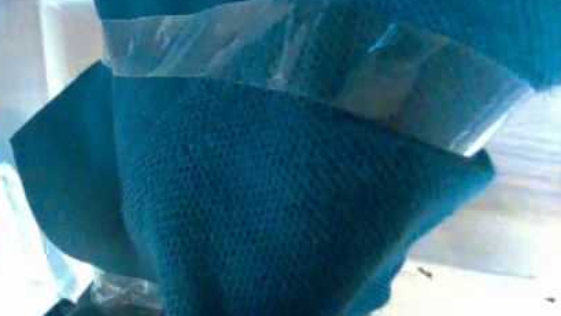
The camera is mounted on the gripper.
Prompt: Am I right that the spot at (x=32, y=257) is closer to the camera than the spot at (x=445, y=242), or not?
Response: Nope

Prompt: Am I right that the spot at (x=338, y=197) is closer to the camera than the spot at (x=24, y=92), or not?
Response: Yep

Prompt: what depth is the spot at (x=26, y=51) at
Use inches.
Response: Roughly 12.4 inches

